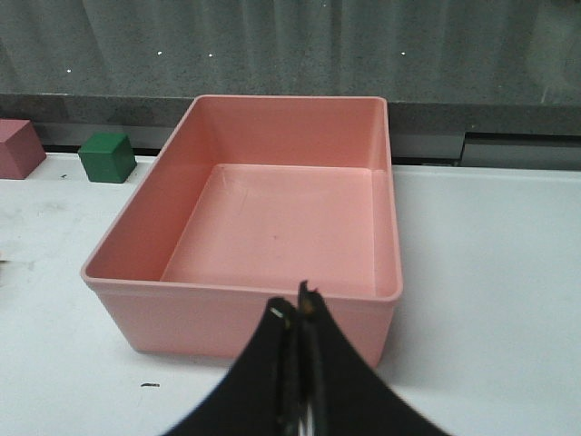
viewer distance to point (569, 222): 50.9 centimetres
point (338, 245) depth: 49.3 centimetres
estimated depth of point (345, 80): 61.5 centimetres
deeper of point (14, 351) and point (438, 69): point (438, 69)
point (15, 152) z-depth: 61.0 centimetres
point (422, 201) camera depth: 55.1 centimetres
